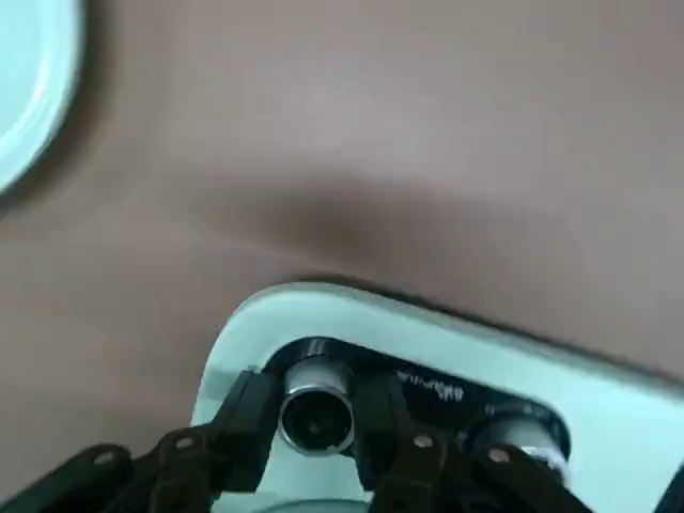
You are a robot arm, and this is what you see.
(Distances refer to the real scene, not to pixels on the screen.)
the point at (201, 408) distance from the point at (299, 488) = 5.7 centimetres
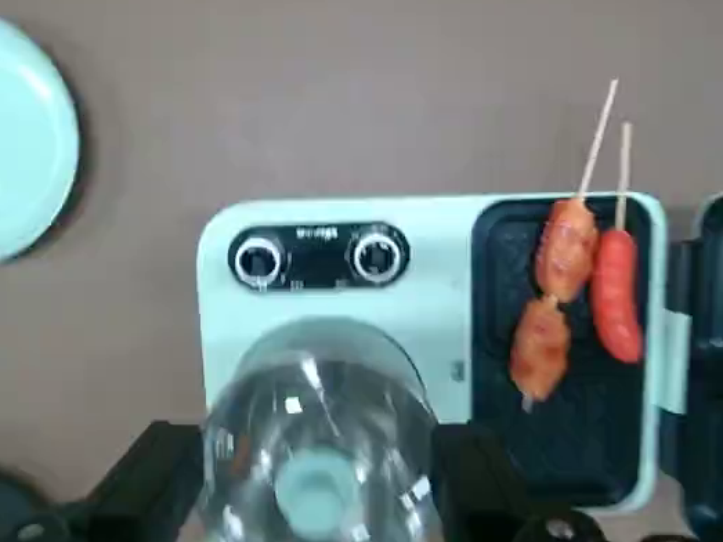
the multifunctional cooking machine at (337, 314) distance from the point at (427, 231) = 9.1 centimetres
